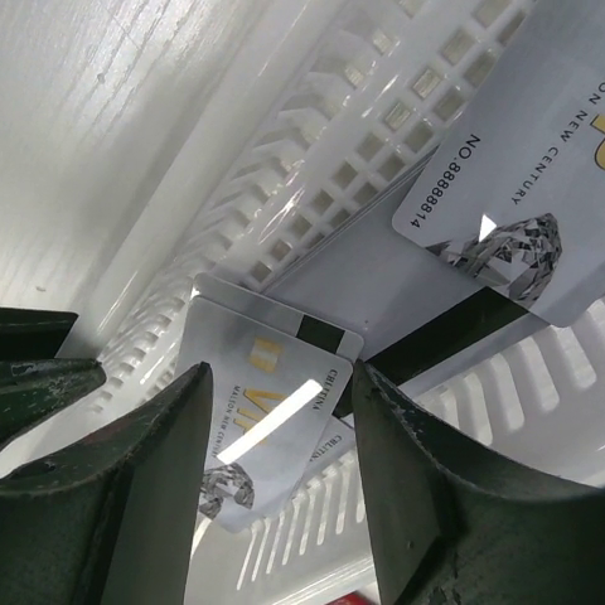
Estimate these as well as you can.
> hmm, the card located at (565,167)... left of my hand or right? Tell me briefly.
Right, I think.
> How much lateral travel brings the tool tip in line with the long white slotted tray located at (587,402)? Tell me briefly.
It comes to 0.075 metres to the right.
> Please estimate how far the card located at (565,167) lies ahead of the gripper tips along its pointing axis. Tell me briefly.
0.015 metres along the approach axis.
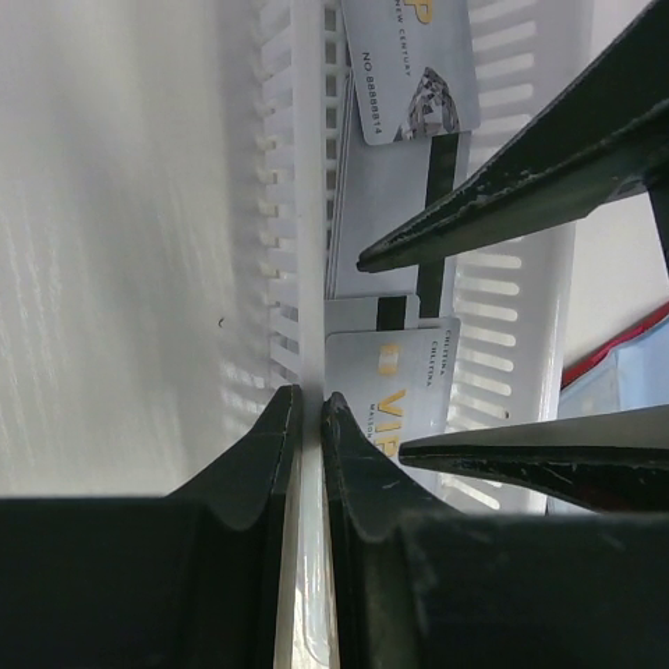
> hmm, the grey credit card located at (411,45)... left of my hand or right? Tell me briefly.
Right, I think.
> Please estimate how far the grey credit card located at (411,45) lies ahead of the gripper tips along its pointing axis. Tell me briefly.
0.110 metres along the approach axis.
